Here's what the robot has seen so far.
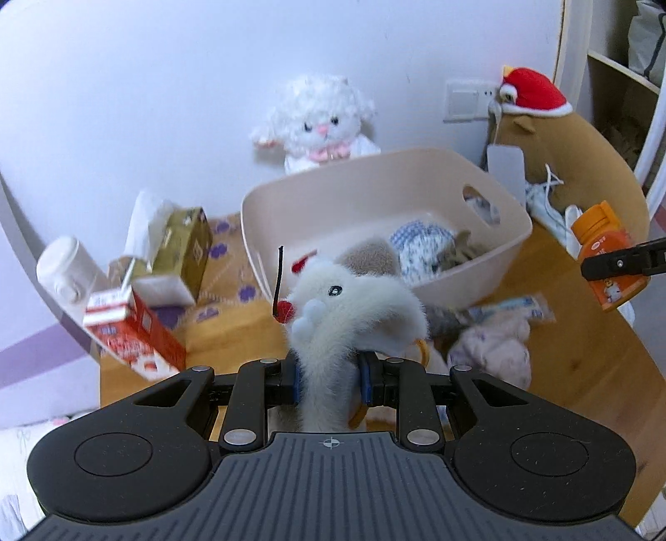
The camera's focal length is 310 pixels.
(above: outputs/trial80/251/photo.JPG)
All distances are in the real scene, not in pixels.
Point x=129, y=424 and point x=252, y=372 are 44 mm apart.
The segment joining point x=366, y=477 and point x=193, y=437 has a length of 38 mm.
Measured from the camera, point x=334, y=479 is 50 mm away.
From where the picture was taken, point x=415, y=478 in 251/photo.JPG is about 49 mm away.
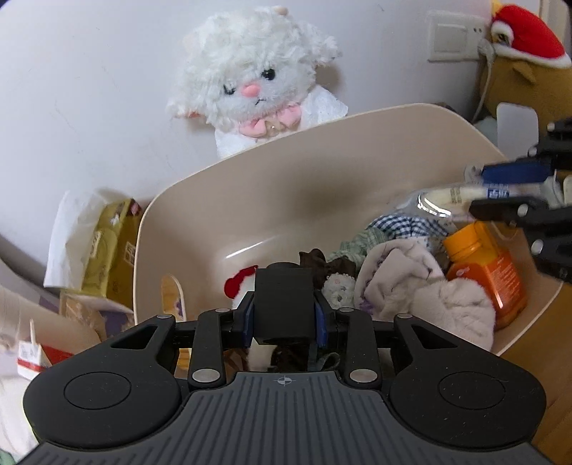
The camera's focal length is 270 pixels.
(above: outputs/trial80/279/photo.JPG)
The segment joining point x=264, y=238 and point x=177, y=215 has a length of 103 mm.
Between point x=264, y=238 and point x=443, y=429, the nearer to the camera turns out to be point x=443, y=429.
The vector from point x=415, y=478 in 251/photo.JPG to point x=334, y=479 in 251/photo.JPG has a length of 15 mm.
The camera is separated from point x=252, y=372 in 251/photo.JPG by 94 mm.
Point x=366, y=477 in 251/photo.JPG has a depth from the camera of 50 mm.
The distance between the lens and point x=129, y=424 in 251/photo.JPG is 57 mm.
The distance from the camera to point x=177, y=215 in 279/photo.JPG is 263 mm.
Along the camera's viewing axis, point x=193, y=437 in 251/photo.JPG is 58 mm out.
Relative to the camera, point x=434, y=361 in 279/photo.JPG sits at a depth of 61 mm.
